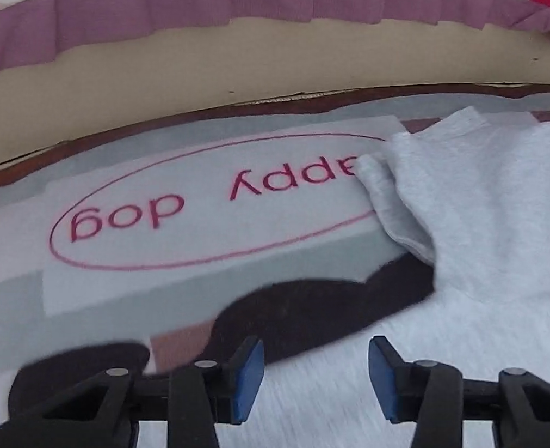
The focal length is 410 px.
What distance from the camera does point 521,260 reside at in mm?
227

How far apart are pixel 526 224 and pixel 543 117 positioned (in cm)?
24.0

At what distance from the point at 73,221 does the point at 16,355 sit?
93 millimetres

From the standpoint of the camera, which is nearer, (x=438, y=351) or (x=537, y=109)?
(x=438, y=351)

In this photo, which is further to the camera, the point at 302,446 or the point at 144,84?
the point at 144,84

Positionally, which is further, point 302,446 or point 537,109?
point 537,109

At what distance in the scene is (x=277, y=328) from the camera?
0.221 m

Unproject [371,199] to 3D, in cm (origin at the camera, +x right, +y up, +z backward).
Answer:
(6.9, 1.8, -28.6)

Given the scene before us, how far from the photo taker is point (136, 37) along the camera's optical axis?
27.6 cm

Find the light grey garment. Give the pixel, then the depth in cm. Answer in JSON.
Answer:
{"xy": [497, 219], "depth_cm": 24.6}

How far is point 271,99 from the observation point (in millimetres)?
356

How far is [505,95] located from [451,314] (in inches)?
12.93

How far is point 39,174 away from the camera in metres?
0.264

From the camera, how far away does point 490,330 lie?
206mm

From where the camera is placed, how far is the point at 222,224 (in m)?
0.260

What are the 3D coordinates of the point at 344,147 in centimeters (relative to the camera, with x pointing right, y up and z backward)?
(5.5, 6.2, -32.2)

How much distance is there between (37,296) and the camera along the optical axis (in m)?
0.205

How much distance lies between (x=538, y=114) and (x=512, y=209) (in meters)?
0.233
